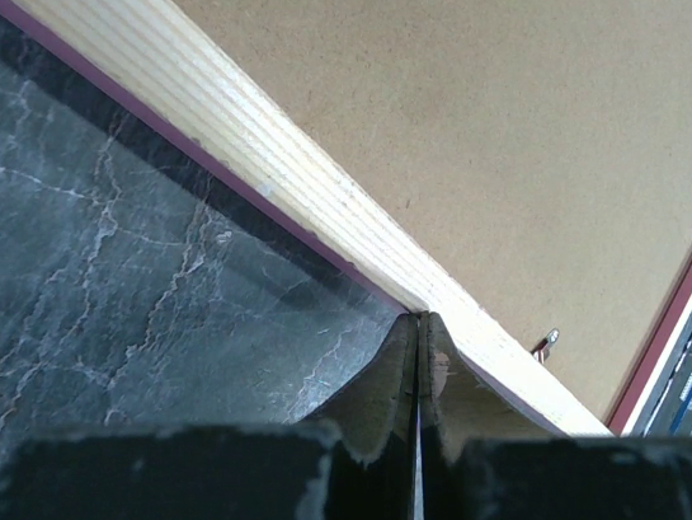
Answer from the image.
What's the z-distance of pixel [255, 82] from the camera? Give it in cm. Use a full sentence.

From where the picture was taken, pixel [255, 82] is about 11.0 centimeters away.

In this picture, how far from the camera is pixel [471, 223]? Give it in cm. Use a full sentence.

In camera coordinates, pixel [471, 223] has a depth of 16.4 centimeters.

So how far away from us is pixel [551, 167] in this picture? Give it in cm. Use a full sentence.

The distance between the lens and pixel [551, 167] is 18.1 centimeters.

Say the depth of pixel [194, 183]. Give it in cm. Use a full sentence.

The depth at pixel [194, 183] is 11.8 centimeters.

